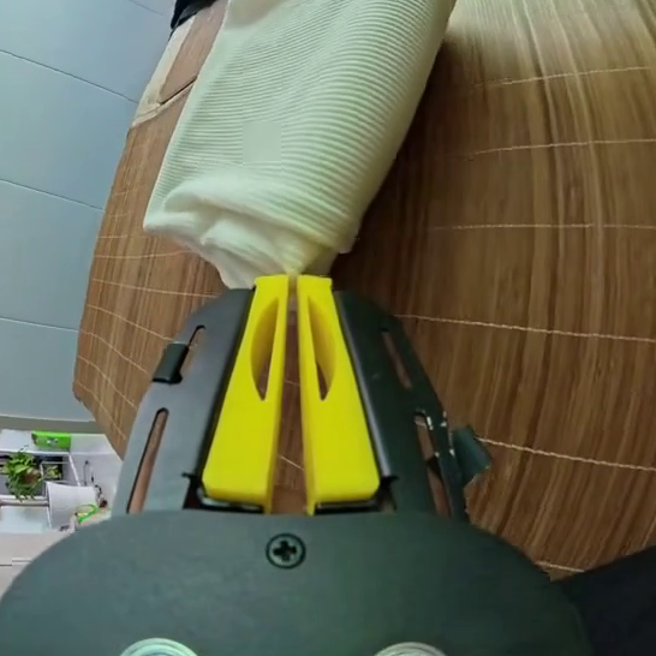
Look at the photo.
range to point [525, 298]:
31.0 cm.
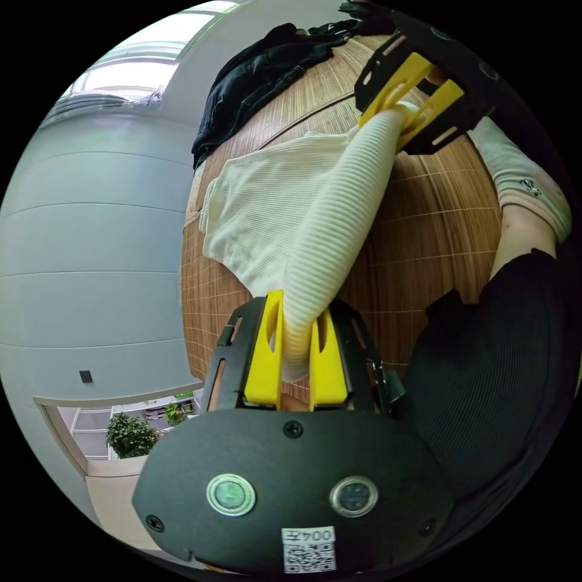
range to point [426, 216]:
27.5 cm.
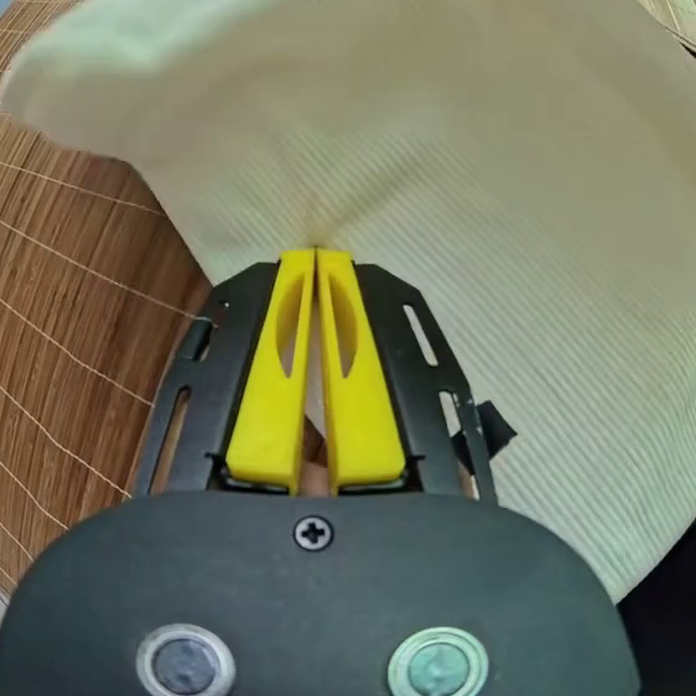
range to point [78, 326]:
29.3 cm.
